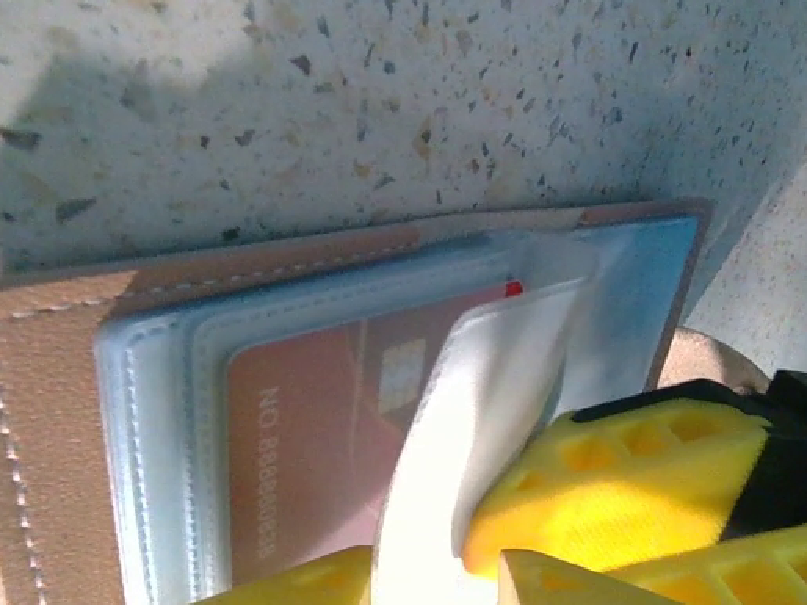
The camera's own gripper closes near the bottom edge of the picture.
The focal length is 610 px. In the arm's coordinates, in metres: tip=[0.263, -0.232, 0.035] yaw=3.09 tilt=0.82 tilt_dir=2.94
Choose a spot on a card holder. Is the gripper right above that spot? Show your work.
Card holder: at (24, 452)
Where the gripper would land: (348, 505)
Error right in the picture ≈ -0.038 m
Error up in the picture ≈ 0.035 m
Picture right, in the arm's axes = (cos(yaw), sin(yaw)) = (cos(3.09), sin(3.09)) = (-0.999, 0.052)
Picture up, in the arm's axes = (-sin(yaw), cos(yaw)) = (-0.052, -0.999)
Move = error right × picture right + error up × picture up = -0.038 × (-0.999, 0.052) + 0.035 × (-0.052, -0.999) = (0.036, -0.037) m
Goal = tip + move = (0.263, -0.232) + (0.036, -0.037) = (0.299, -0.269) m
Length of the move = √(0.036² + (-0.037)²) = 0.052 m
Lined up (within 0.02 m)? 0.052 ≥ 0.02, so no
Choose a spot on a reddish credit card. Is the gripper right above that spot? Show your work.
Reddish credit card: at (315, 452)
Where the gripper would land: (348, 505)
Error right in the picture ≈ -0.005 m
Error up in the picture ≈ 0.016 m
Picture right, in the arm's axes = (cos(yaw), sin(yaw)) = (cos(3.09), sin(3.09)) = (-0.999, 0.052)
Picture up, in the arm's axes = (-sin(yaw), cos(yaw)) = (-0.052, -0.999)
Move = error right × picture right + error up × picture up = -0.005 × (-0.999, 0.052) + 0.016 × (-0.052, -0.999) = (0.004, -0.016) m
Goal = tip + move = (0.263, -0.232) + (0.004, -0.016) = (0.267, -0.248) m
Length of the move = √(0.004² + (-0.016)²) = 0.016 m
Lined up (within 0.02 m)? 0.016 < 0.02, so yes
